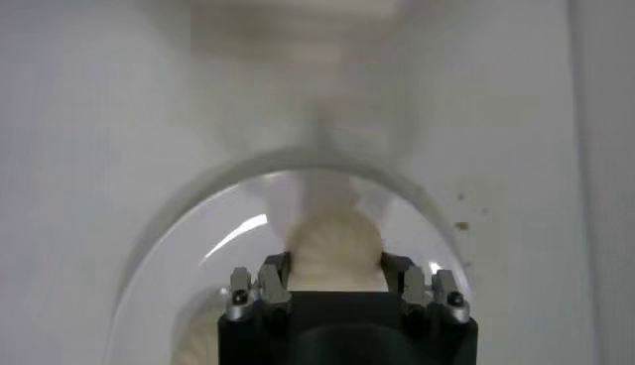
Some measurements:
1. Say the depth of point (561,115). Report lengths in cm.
about 39.6 cm
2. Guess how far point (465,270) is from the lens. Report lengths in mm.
about 373 mm
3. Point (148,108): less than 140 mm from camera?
nope
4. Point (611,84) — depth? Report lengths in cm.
about 33.6 cm
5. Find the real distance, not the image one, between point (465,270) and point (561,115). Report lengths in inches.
about 8.9 in
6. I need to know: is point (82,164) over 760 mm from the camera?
nope
